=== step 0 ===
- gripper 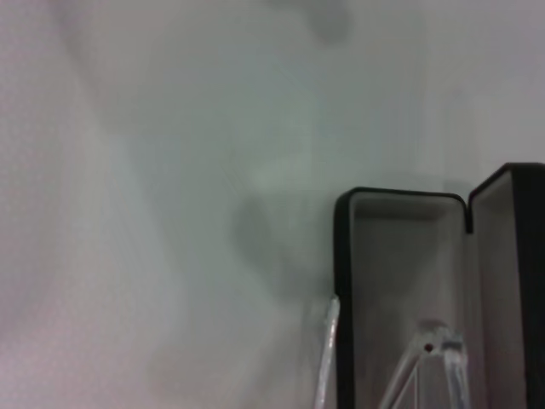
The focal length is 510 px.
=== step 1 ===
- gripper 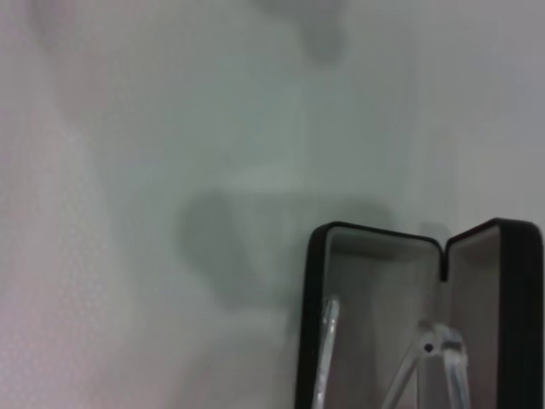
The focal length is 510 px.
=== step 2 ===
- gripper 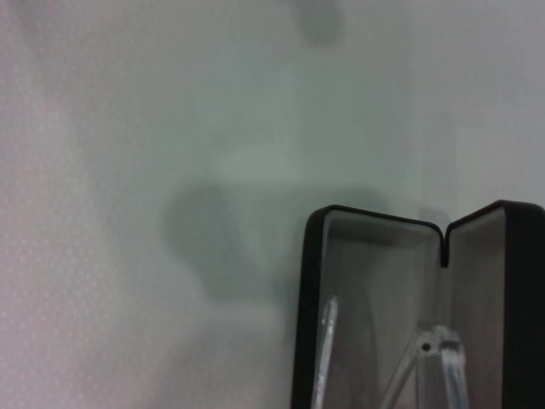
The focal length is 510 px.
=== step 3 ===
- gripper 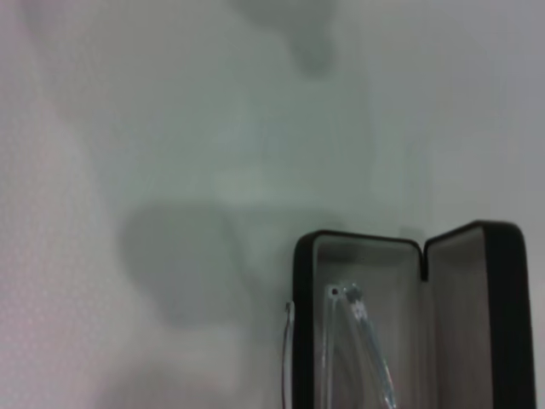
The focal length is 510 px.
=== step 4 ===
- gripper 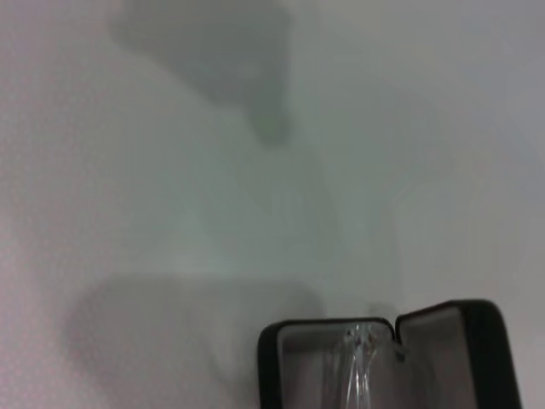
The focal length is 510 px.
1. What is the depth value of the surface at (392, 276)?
about 10.8 in
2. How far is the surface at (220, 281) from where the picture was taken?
about 8.7 in
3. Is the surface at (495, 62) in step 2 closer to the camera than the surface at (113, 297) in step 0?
no
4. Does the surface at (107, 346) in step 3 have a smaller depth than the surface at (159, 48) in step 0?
yes
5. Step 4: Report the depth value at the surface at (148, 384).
about 7.6 in
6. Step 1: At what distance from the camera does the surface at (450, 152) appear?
about 11.2 in
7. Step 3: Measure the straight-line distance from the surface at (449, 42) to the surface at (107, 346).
about 10.6 in
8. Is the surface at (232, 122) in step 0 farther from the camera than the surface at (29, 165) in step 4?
yes
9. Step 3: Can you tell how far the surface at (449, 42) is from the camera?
about 13.0 in
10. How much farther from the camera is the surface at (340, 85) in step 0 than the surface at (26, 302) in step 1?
3.0 in
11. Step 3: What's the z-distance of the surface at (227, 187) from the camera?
about 9.1 in
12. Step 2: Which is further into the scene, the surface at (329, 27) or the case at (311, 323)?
the surface at (329, 27)
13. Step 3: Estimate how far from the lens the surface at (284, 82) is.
about 10.1 in
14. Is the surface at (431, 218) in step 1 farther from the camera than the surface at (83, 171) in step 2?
yes
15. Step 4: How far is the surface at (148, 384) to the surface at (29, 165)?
about 3.6 in
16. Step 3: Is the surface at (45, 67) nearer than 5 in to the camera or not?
no
